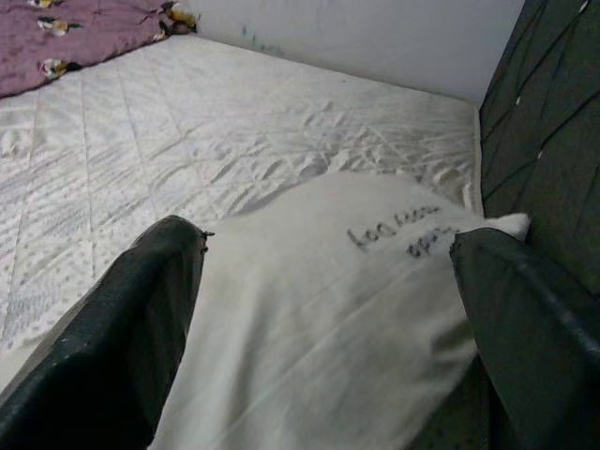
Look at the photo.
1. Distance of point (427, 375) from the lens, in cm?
It's 31.8 cm away.
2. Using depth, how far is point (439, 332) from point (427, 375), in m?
About 0.043 m apart.
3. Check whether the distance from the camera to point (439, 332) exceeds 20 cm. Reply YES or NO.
YES
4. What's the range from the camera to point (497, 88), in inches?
Its depth is about 38.5 in.
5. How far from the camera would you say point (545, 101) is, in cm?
Close to 57.7 cm.
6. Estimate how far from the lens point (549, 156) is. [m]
Somewhere near 0.495 m.
